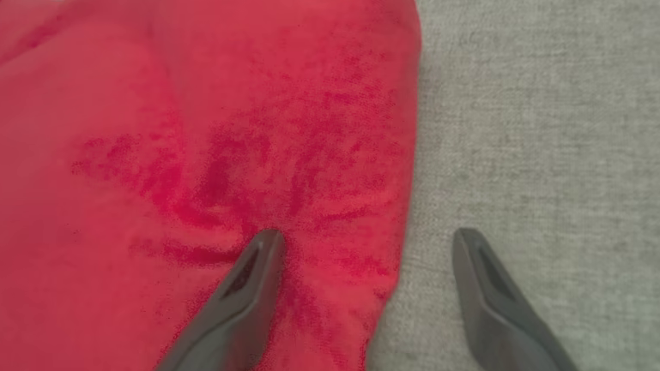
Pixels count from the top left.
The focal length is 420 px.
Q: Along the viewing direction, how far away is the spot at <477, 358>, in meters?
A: 0.076 meters
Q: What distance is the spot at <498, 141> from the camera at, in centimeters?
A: 10.0 centimeters
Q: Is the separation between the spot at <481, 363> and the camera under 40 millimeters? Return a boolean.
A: false
